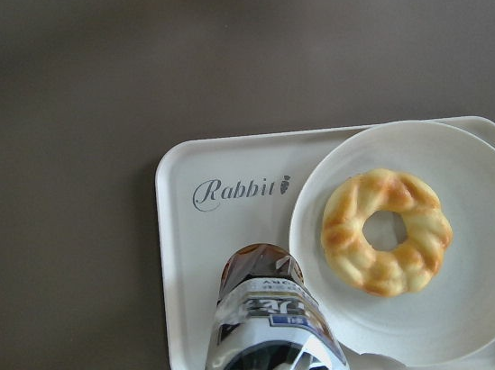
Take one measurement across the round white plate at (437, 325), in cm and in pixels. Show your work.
Physical size ≈ 20.0 cm
Edges: (356, 135), (481, 347)
Size in the image = √((481 − 356)² + (347 − 135)²) = 246 px
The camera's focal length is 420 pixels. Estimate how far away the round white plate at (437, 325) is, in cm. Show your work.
Distance = focal length × physical size ÷ size in the image = 420 × 20.0 ÷ 246 = 34.1 cm
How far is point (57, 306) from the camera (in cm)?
37.1
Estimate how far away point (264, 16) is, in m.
0.38
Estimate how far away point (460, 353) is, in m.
0.34
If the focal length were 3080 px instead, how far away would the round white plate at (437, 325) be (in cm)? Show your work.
Distance = focal length × physical size ÷ size in the image = 3080 × 20.0 ÷ 246 = 250.4 cm
